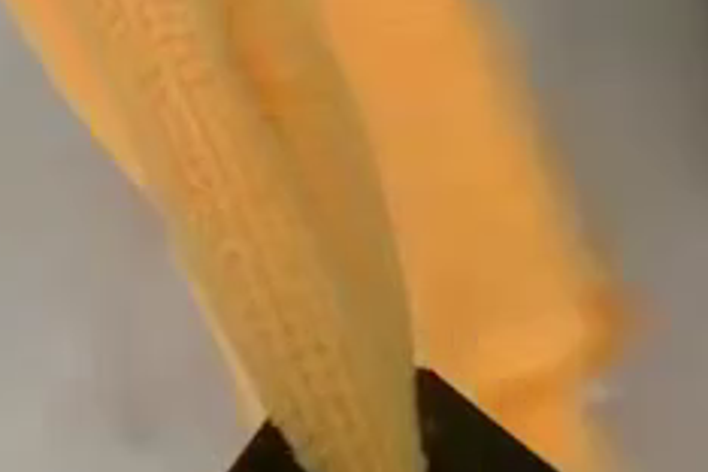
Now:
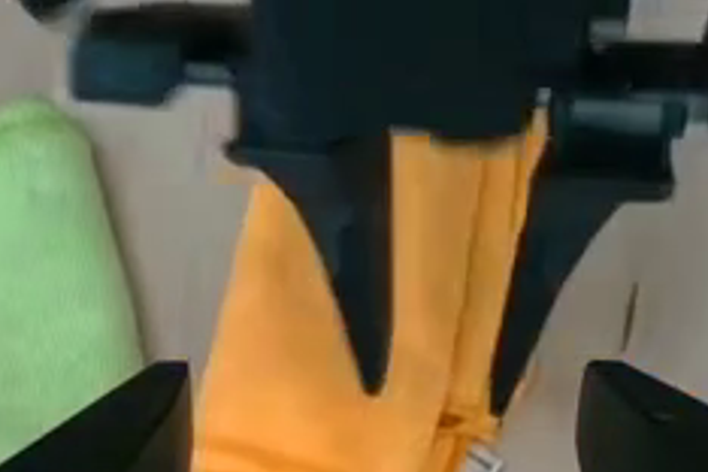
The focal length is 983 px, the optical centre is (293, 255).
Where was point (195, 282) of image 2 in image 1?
out of view
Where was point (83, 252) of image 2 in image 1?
out of view
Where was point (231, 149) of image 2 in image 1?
moved
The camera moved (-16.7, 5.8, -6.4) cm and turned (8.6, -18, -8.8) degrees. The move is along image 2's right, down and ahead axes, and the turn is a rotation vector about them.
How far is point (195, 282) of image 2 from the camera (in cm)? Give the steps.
Same point in image 1: out of view, so can't triangulate
Depth by eye ≈ 37.3 cm
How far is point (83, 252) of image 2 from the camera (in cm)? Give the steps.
Same point in image 1: out of view, so can't triangulate
Depth by eye ≈ 37.2 cm
